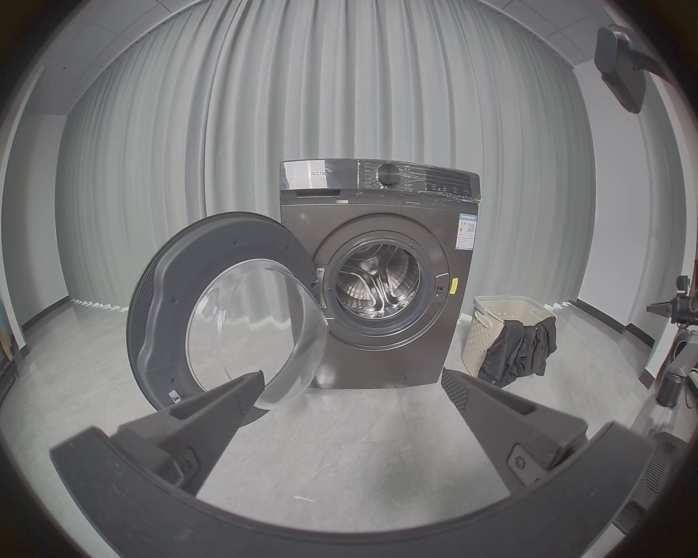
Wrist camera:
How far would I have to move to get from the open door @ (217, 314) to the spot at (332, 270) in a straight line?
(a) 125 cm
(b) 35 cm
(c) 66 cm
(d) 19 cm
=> (b)
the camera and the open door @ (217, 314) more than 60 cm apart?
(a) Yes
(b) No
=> (b)
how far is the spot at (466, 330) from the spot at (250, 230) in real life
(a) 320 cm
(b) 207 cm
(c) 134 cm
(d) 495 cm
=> (c)
